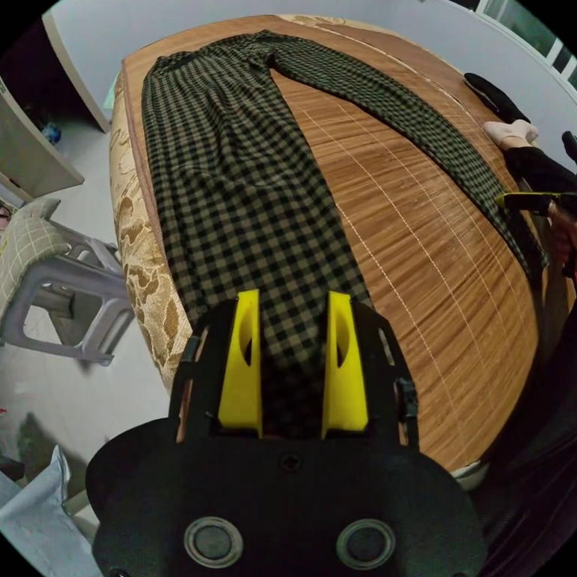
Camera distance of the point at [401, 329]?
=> It's roughly 22.2 cm from the lens.
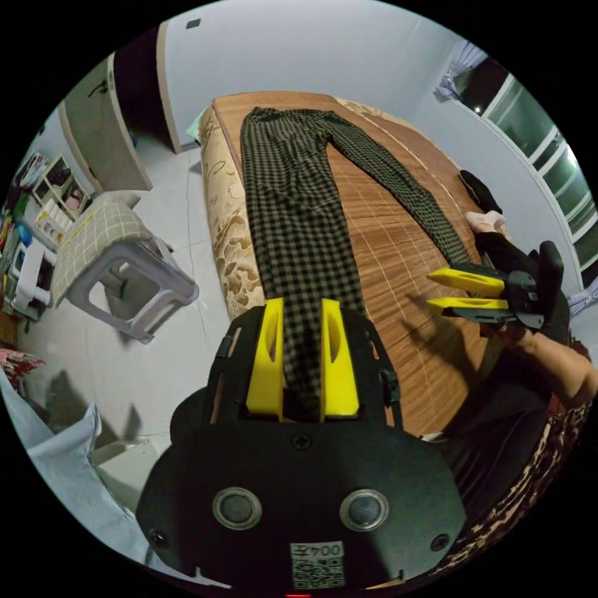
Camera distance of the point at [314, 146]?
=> It's roughly 44.1 cm from the lens.
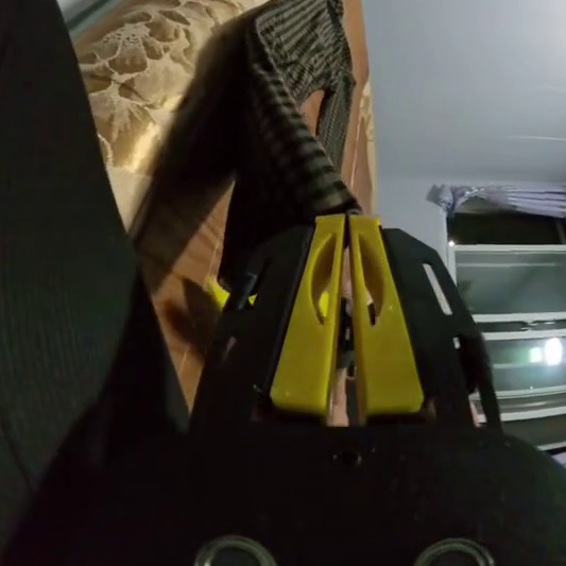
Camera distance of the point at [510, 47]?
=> It's roughly 137.4 cm from the lens.
